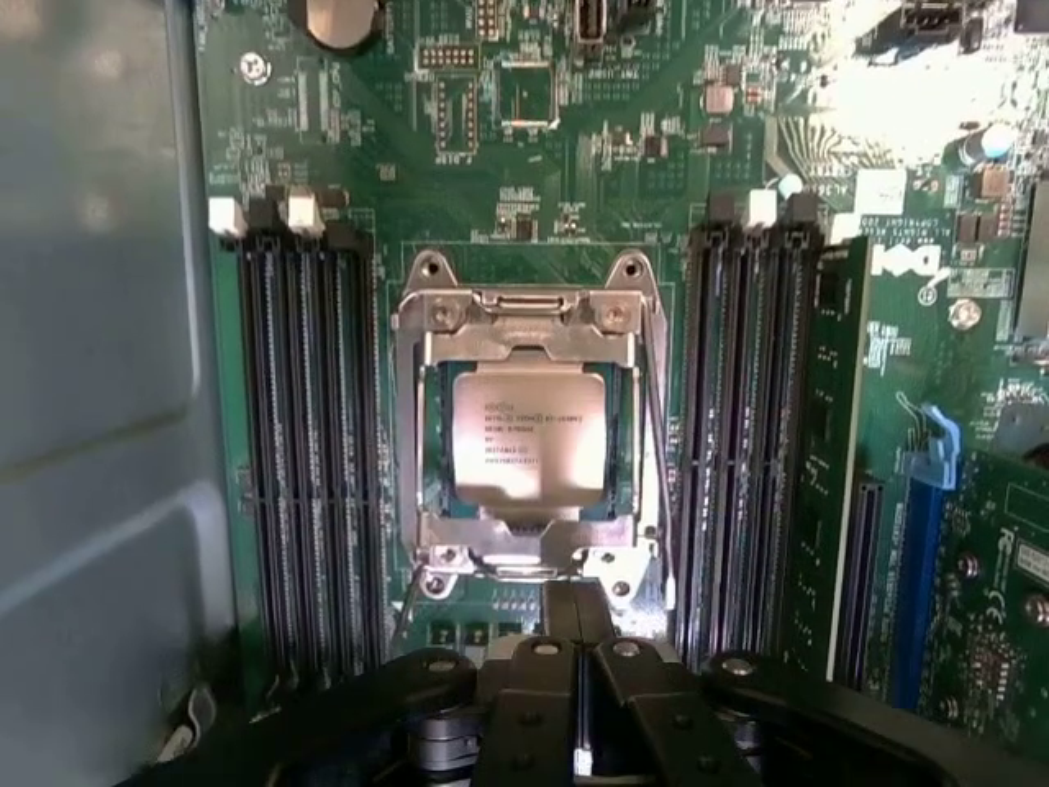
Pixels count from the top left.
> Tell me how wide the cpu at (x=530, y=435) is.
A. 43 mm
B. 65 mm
A
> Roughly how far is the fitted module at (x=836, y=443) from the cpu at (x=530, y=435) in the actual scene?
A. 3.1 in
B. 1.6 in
A
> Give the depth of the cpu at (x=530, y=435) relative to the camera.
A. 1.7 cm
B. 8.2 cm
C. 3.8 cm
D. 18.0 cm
D
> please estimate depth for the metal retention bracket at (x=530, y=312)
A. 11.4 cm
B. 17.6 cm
B
